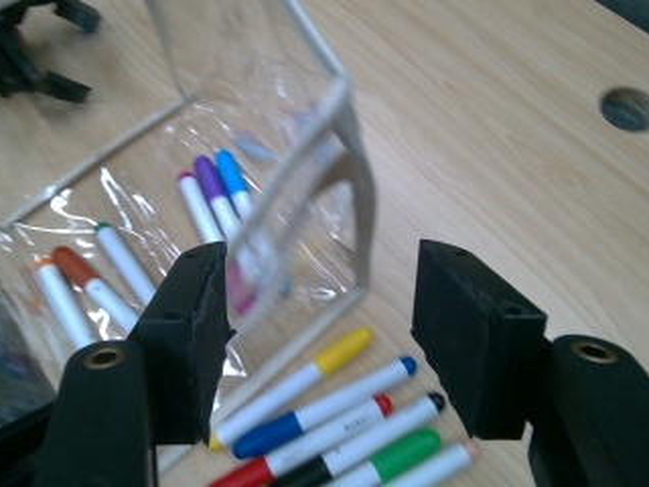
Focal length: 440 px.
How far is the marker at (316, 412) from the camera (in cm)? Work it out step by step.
Physical size: about 13.3 cm
Opposite edges: (234, 453), (414, 364)
Apparent size = sqrt((414 - 234)^2 + (453 - 364)^2) = 201 px
Distance from the camera = focal length * physical size / apparent size = 440 * 13.3 / 201 = 29.1 cm
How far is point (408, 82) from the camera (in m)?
0.407
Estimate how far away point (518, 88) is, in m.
0.398
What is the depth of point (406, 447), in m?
0.281
